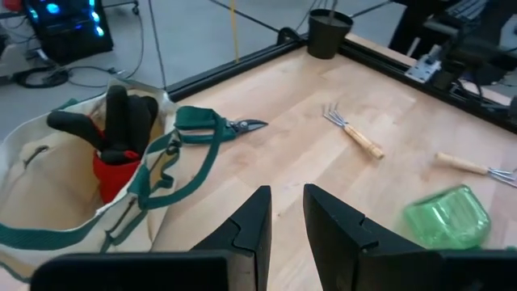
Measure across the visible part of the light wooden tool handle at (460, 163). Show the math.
Actual span ~ 10.0 cm
Edges: (435, 155), (487, 172)
Span in pixels = sqrt((487 - 435)**2 + (172 - 155)**2) = 55 px
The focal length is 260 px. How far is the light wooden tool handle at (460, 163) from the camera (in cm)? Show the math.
Depth = focal length * actual span / span in pixels = 260 * 10.0 / 55 = 47.3 cm
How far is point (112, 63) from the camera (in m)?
2.171
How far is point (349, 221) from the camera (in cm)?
7.2
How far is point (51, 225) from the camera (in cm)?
27.2
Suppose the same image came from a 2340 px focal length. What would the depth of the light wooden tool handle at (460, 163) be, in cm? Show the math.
Depth = focal length * actual span / span in pixels = 2340 * 10.0 / 55 = 425.5 cm
